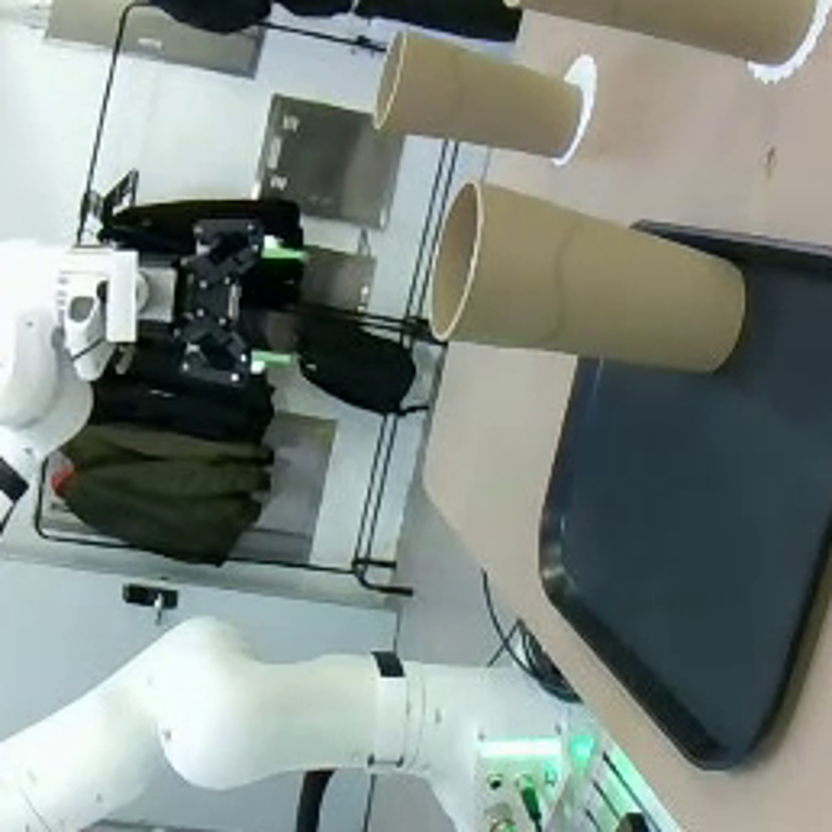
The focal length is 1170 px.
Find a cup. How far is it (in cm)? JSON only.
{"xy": [533, 272], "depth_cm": 56.7}
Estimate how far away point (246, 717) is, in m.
0.998
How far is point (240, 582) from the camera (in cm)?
441.8
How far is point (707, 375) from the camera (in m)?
0.646
